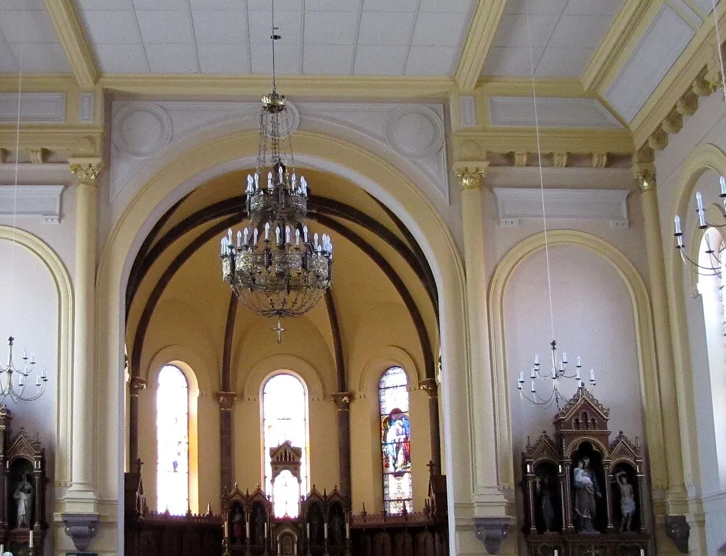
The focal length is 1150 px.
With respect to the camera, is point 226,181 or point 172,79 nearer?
point 172,79

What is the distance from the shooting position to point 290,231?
13178 mm

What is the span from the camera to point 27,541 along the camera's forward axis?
15.8 meters

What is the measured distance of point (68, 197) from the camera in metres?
17.6

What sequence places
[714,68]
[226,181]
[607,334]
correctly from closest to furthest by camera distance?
[714,68] < [607,334] < [226,181]

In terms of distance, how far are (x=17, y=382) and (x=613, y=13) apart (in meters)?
10.1

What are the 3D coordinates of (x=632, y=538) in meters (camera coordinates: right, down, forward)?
(3.88, 3.77, 16.82)

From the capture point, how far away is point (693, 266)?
1698 centimetres

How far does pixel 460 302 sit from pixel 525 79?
3.69 metres

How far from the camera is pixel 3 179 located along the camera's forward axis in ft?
57.7

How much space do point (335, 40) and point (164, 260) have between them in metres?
9.80

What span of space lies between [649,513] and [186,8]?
32.4ft

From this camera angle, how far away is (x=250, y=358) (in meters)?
28.2

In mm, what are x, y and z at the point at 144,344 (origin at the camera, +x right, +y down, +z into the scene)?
(-5040, 1542, 26110)

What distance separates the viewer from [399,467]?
87.7ft

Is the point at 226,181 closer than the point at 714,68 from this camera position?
No

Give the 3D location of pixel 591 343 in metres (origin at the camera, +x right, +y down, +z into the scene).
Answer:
(3.48, 1.01, 17.84)

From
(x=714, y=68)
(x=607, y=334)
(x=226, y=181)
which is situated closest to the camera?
(x=714, y=68)

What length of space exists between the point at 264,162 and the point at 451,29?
3.53 metres

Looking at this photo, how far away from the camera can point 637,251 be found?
1829cm

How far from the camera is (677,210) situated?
52.8 ft

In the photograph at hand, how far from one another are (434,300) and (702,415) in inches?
243

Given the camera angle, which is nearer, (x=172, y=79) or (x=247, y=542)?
(x=172, y=79)
